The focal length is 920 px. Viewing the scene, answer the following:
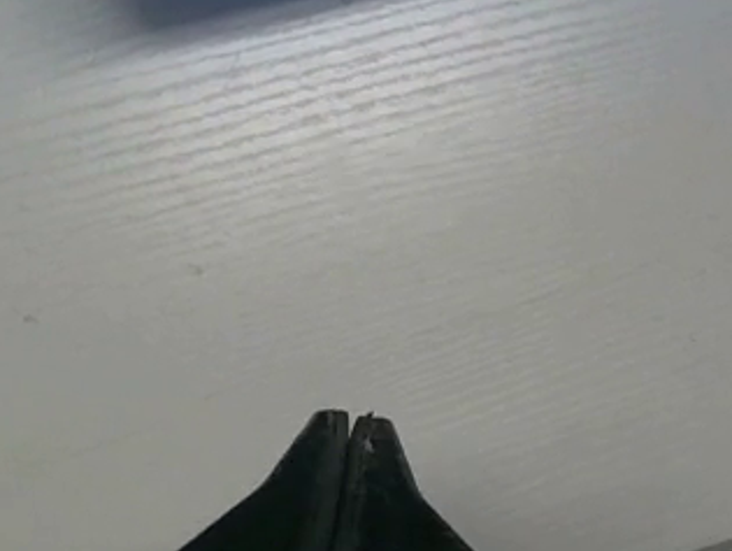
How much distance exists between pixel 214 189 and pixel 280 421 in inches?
2.99

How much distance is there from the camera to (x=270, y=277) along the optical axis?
0.289 meters

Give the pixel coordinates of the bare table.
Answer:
(637, 231)

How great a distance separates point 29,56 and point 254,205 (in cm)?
8.5

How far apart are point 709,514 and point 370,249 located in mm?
138

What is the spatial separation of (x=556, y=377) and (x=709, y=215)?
0.234ft

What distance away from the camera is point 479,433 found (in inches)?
11.31

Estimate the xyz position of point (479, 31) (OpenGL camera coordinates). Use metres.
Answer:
(0.036, 0.077, -0.292)

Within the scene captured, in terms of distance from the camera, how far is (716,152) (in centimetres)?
29.0

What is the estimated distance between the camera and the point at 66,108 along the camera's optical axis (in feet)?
0.955

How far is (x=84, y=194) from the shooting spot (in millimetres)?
290

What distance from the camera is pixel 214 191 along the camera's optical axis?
0.952 ft

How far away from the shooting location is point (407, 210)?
290mm

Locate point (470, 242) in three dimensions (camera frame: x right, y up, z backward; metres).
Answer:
(0.033, 0.010, -0.290)

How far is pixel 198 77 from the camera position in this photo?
0.291 metres
